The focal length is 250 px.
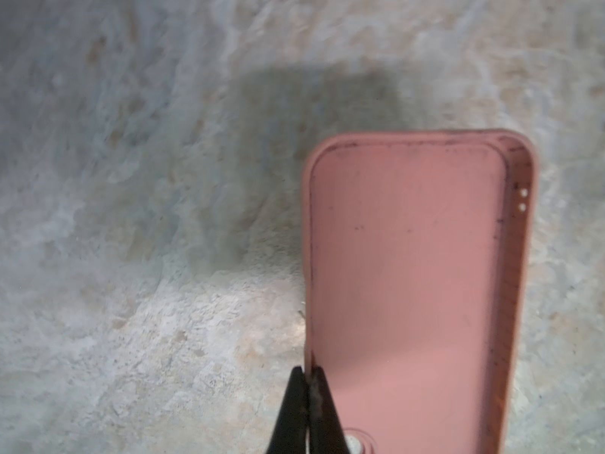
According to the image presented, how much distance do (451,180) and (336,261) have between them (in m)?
0.045

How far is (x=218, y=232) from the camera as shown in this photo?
0.430 feet

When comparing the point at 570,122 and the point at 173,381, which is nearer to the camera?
the point at 570,122

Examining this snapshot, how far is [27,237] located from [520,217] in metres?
0.218

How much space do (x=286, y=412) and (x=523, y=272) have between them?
3.48 inches

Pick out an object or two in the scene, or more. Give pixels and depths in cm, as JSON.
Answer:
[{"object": "soft pink phone case", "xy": [412, 275], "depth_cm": 8.9}]

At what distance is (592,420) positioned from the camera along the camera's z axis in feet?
0.499

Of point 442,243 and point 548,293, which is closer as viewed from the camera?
point 442,243

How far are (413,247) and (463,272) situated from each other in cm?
2.0

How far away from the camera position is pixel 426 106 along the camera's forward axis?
11.9cm

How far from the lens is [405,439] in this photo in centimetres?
10.1

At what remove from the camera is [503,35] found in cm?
11.3

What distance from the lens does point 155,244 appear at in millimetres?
132

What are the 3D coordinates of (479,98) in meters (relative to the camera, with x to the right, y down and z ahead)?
(0.082, -0.056, 0.118)

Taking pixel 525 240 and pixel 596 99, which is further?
pixel 596 99

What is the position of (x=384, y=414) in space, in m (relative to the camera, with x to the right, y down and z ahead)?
(0.033, 0.070, 0.099)

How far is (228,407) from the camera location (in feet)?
0.496

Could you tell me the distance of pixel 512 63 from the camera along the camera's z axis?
11.5cm
